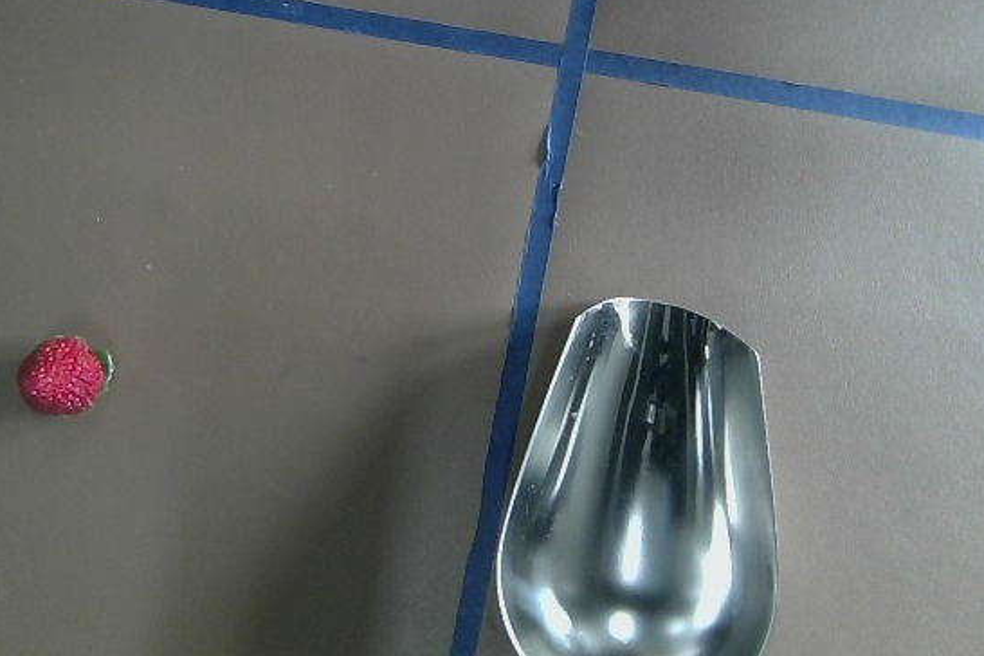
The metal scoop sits 0.311 m from the camera.
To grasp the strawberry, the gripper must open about 0.038 m.
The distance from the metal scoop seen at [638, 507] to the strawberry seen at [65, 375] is 0.225 m.
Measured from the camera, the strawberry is 0.325 m away.
